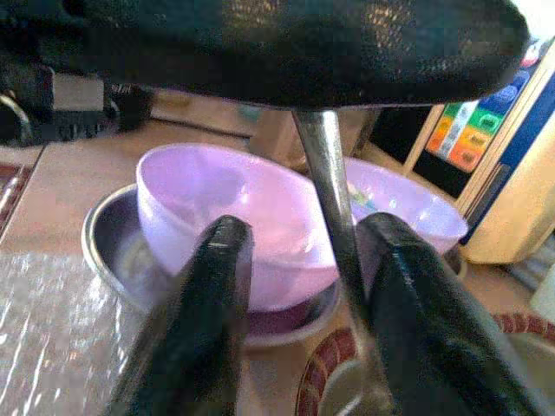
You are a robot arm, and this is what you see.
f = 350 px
Q: What's the camera's distance to pixel 345,263? Give it in centimeters.
A: 9
Q: What distance is there between the metal plate at 114,260 and pixel 175,227? Give it in centimeters.
A: 6
Q: For this photo, is the metal plate at 114,260 or pixel 175,227 closer to the camera?
A: pixel 175,227
